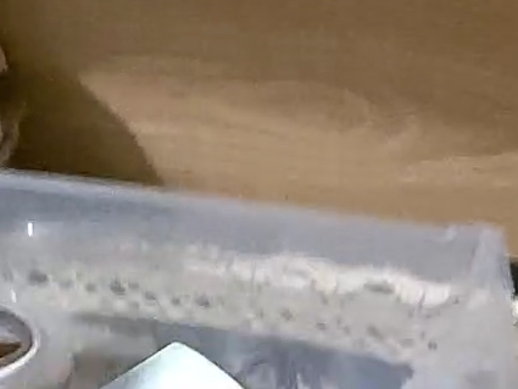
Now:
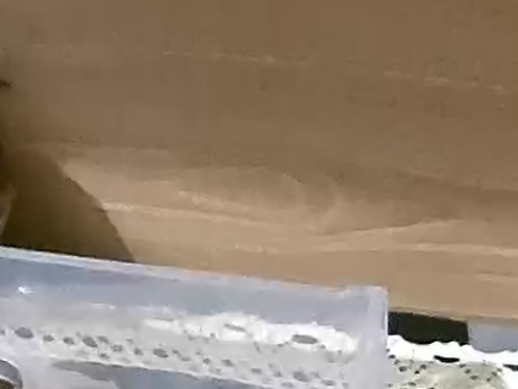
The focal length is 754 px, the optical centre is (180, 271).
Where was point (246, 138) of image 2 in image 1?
[305, 47]
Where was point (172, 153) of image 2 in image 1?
[215, 64]
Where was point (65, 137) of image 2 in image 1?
[88, 45]
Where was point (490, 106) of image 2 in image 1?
out of view
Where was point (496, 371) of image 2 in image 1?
out of view
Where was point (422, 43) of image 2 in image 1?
out of view
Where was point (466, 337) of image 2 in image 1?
out of view
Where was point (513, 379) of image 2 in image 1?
out of view
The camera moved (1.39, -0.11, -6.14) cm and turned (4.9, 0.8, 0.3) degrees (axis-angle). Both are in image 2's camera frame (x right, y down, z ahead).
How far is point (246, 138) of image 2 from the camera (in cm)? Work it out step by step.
Same point in image 1: (305, 47)
Lens distortion: too large to triangulate
Depth by eye ≈ 36.8 cm
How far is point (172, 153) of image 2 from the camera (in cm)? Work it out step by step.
Same point in image 1: (215, 64)
Lens distortion: too large to triangulate
Depth by eye ≈ 38.2 cm
